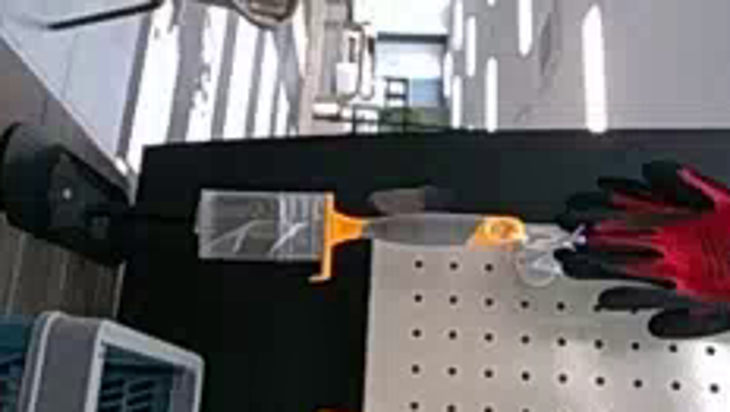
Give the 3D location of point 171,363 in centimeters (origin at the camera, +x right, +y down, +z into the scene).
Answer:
(-12.1, 9.8, 41.4)

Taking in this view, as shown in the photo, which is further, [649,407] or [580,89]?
[580,89]

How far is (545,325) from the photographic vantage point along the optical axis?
22.04 inches

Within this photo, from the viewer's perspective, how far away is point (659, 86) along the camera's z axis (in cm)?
281.6

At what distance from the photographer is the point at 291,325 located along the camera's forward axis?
2.193ft

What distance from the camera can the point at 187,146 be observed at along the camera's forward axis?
768 mm

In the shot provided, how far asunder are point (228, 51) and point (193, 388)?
301.5cm

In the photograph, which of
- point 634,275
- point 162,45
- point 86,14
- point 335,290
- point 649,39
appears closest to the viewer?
point 634,275

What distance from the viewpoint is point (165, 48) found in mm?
2592

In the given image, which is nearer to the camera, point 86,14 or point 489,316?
point 489,316

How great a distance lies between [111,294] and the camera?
2.286 feet

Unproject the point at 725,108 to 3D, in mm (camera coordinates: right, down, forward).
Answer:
(1241, -337, 2460)

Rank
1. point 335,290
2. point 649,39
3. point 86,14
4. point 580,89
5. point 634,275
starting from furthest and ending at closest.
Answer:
point 580,89 → point 649,39 → point 86,14 → point 335,290 → point 634,275

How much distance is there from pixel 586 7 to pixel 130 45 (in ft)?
7.306

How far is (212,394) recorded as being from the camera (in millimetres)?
654

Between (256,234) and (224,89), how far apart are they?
2.876 meters

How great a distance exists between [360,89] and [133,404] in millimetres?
4206

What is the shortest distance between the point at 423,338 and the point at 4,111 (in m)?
0.375

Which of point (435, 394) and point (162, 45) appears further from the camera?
point (162, 45)

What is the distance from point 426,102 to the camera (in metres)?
4.658

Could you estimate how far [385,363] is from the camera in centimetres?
55.0

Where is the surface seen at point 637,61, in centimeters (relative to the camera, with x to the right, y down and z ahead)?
(114.3, -61.2, 298.6)

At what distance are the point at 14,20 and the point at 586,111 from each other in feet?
8.103
